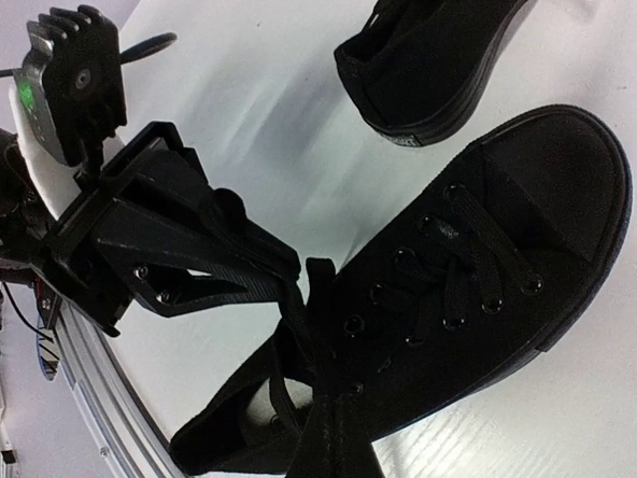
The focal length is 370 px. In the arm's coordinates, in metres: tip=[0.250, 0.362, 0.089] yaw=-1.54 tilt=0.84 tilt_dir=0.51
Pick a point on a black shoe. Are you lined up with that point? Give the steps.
Black shoe: pixel (475, 281)
Going straight down, the gripper lands at: (393, 381)
Error right in the picture ≈ 0.030 m
Error up in the picture ≈ 0.036 m
Picture right, in the arm's axes = (cos(yaw), sin(yaw)) = (cos(-1.54), sin(-1.54)) = (0.031, -1.000)
Picture up, in the arm's axes = (-sin(yaw), cos(yaw)) = (1.000, 0.031)
Move = error right · picture right + error up · picture up = 0.030 · (0.031, -1.000) + 0.036 · (1.000, 0.031) = (0.037, -0.029) m
Goal = tip + move = (0.250, 0.362) + (0.037, -0.029) = (0.287, 0.333) m
Distance to move = √(0.037² + (-0.029)²) = 0.047 m
Lined up (within 0.02 m)? 0.047 ≥ 0.02, so no
